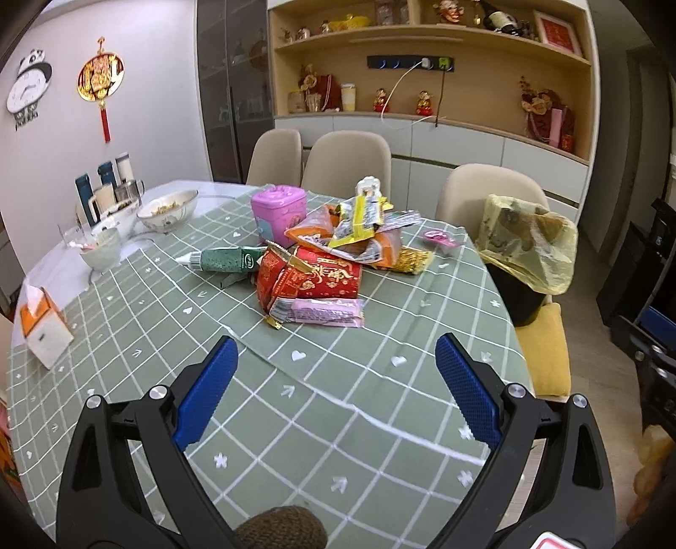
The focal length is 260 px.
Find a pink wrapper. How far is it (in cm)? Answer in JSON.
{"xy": [321, 311], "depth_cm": 30.1}
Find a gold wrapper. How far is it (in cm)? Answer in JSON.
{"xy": [412, 260], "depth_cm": 36.6}
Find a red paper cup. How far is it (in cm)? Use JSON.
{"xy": [317, 274], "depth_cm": 30.8}
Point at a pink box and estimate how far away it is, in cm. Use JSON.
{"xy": [277, 210], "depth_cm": 39.5}
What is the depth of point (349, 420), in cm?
20.6
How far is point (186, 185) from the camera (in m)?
0.895
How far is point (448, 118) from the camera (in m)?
1.105
